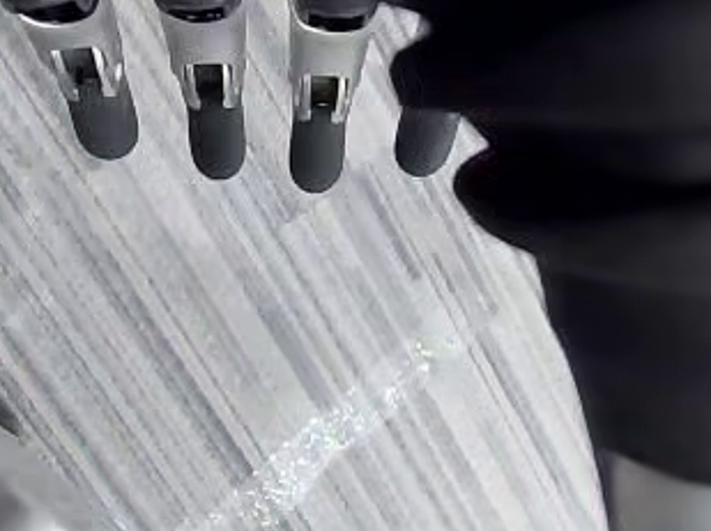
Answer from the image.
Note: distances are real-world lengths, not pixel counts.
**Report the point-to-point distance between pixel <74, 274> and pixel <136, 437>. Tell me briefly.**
They're about 136mm apart.

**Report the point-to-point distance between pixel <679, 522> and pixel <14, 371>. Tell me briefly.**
They're about 489mm apart.

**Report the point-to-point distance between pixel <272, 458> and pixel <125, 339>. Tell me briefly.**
They're about 171mm apart.

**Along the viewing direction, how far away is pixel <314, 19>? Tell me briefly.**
It's 146mm away.

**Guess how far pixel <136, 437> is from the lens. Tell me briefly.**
The depth is 528mm.

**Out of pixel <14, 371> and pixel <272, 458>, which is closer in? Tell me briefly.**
pixel <14, 371>

